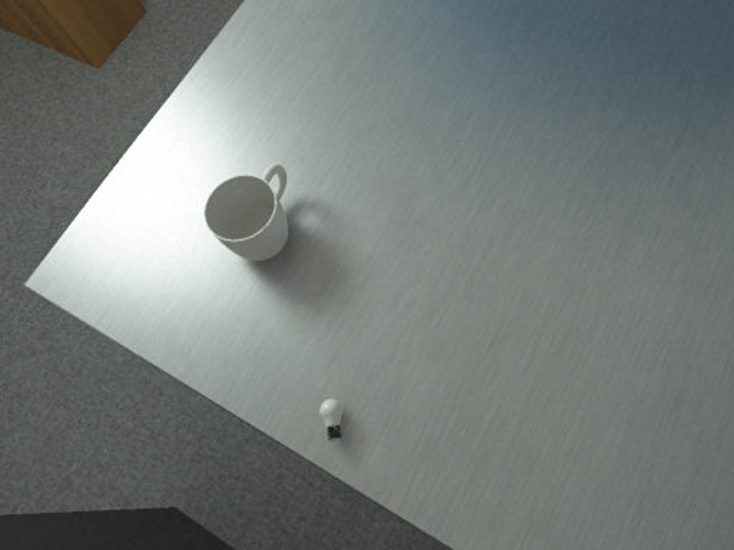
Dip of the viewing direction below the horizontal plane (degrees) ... 67
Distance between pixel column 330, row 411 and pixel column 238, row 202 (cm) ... 26.4
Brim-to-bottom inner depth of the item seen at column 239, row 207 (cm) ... 6.3
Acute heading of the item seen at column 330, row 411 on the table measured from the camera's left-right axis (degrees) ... 81
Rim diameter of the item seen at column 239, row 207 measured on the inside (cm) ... 7.7
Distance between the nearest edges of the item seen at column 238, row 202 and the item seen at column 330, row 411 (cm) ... 17.6
